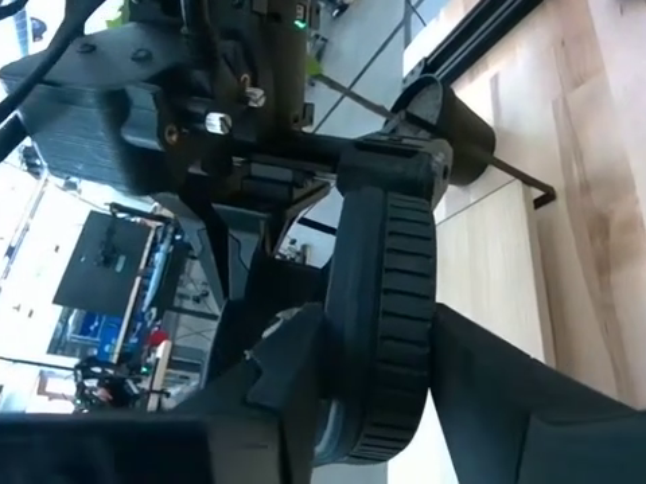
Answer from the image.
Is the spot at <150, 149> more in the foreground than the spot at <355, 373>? nope
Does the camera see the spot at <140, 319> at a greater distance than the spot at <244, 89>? yep
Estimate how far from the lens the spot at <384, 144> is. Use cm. 14.3 centimeters
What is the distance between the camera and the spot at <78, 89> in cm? 10.7 centimeters
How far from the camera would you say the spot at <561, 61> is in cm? 44.1 centimeters
